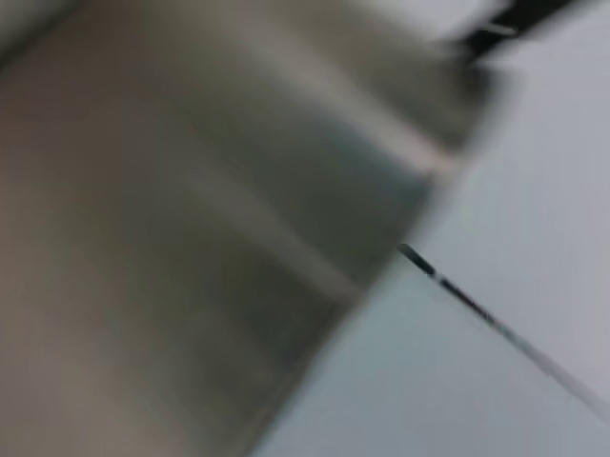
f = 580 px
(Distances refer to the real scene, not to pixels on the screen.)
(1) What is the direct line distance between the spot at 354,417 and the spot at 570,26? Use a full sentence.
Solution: The distance from the spot at 354,417 to the spot at 570,26 is 18.0 inches.
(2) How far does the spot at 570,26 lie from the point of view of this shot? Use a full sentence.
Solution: Along the camera's viewing axis, the spot at 570,26 is 24.0 inches out.
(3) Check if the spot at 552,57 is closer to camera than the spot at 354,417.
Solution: No
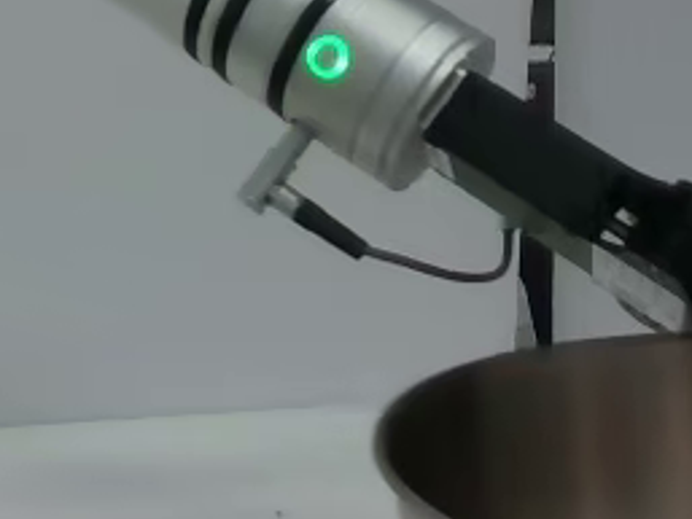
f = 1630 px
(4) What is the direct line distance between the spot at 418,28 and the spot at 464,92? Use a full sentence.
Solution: The distance from the spot at 418,28 to the spot at 464,92 is 1.0 inches.
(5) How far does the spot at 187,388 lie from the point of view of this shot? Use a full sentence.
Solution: Along the camera's viewing axis, the spot at 187,388 is 36.6 inches out.
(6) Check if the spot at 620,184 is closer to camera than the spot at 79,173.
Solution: Yes
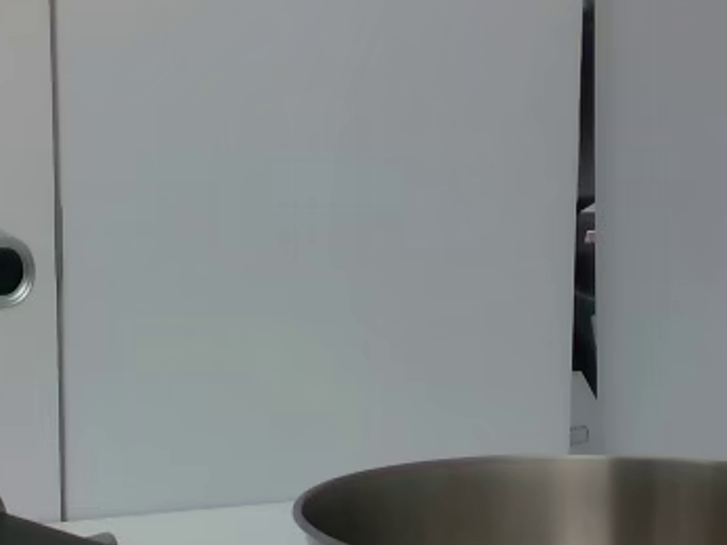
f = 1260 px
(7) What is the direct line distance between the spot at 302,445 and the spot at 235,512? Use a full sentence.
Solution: The distance from the spot at 302,445 to the spot at 235,512 is 3.0 inches.
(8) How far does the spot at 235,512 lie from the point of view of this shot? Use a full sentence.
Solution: Along the camera's viewing axis, the spot at 235,512 is 34.4 inches out.
